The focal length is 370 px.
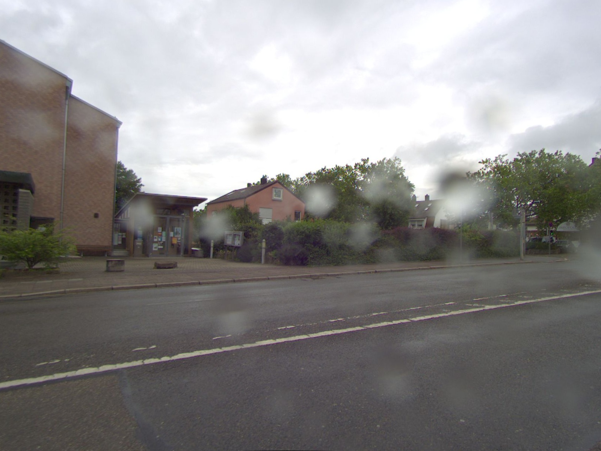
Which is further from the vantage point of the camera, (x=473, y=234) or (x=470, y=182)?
(x=470, y=182)

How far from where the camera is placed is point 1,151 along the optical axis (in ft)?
61.6

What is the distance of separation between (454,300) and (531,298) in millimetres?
1832

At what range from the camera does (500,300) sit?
777 centimetres

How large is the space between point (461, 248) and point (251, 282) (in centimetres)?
1721

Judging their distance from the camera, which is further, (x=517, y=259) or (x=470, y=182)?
(x=470, y=182)

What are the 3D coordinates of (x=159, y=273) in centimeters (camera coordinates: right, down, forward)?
(-472, 154, 1218)

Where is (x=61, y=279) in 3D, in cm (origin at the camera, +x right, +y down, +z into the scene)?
(-699, 152, 1060)

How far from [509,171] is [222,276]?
42031 mm

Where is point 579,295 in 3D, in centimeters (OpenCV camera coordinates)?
(631, 154, 855)

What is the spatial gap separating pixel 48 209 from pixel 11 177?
5.11 meters

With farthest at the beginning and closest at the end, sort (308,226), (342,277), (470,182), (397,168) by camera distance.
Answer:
(397,168) → (470,182) → (308,226) → (342,277)

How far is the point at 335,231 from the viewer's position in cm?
1833

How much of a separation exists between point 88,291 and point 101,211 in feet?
53.6

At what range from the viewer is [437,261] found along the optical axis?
18.8 m

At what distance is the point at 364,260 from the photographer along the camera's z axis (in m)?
18.6

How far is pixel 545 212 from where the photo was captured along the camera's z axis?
44322 mm

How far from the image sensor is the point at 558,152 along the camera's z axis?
46.3 m

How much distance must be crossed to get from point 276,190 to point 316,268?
3504 centimetres

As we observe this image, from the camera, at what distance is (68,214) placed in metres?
22.5

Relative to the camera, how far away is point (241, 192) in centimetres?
4864

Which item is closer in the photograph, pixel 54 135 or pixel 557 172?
pixel 54 135

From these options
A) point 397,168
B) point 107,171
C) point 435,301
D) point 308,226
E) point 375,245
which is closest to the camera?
point 435,301
